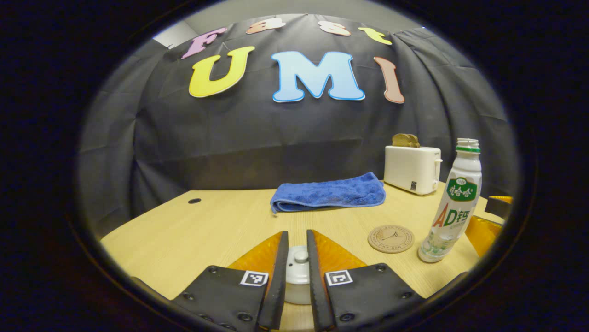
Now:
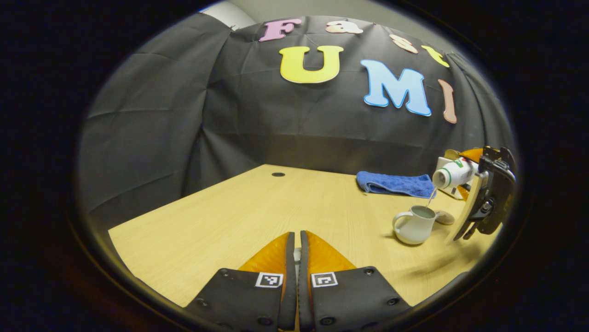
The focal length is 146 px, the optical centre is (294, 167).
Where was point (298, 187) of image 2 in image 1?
[202, 215]
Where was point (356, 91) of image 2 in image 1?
[266, 91]
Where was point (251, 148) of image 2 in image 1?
[177, 175]
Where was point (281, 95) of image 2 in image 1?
[189, 114]
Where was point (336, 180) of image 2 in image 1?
[252, 199]
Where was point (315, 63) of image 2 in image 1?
[223, 70]
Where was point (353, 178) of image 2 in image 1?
[273, 193]
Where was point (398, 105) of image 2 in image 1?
[318, 94]
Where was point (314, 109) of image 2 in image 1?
[220, 122]
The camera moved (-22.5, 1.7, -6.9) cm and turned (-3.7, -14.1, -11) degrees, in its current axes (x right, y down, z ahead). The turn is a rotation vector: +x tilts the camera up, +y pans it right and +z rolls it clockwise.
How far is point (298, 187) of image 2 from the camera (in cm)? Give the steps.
In image 1: (202, 215)
Lens distortion: too large to triangulate
Depth ≈ 50.8 cm
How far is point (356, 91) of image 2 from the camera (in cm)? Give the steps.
In image 1: (266, 91)
Lens distortion: too large to triangulate
Depth ≈ 57.7 cm
